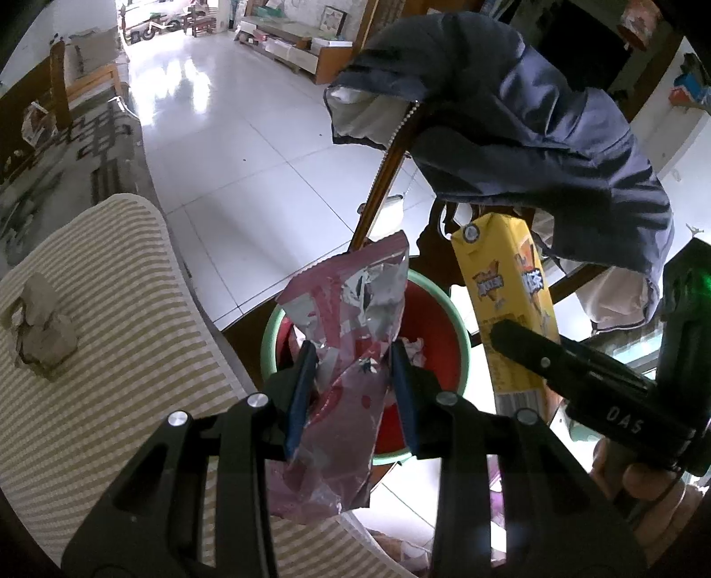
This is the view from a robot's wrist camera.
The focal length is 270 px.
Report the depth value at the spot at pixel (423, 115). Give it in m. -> 0.344 metres.
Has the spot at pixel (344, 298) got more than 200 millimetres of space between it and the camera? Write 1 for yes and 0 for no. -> 0
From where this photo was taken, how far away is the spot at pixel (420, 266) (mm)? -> Approximately 525 millimetres.
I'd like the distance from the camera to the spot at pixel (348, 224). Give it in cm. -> 123.7 centimetres from the camera.
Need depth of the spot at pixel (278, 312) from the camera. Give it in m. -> Looks like 0.279 metres.
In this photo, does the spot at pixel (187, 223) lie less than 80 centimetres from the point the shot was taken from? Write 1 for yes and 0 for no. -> 0
